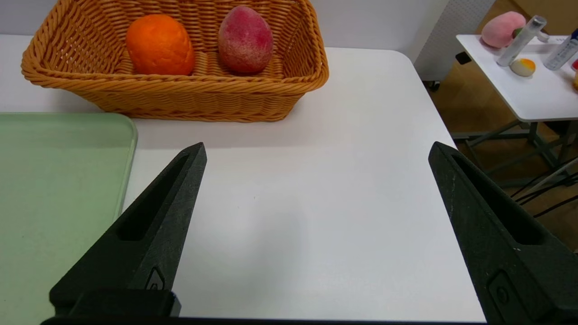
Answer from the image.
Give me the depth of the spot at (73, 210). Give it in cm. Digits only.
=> 28.1
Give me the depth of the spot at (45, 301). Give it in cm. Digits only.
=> 23.4
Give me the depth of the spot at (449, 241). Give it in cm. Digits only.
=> 31.6
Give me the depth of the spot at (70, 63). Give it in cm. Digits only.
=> 31.5
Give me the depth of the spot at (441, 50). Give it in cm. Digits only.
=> 153.1
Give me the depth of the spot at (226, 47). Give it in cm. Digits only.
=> 36.6
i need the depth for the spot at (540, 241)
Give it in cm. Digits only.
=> 7.8
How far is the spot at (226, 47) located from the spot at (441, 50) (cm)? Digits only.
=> 152.4
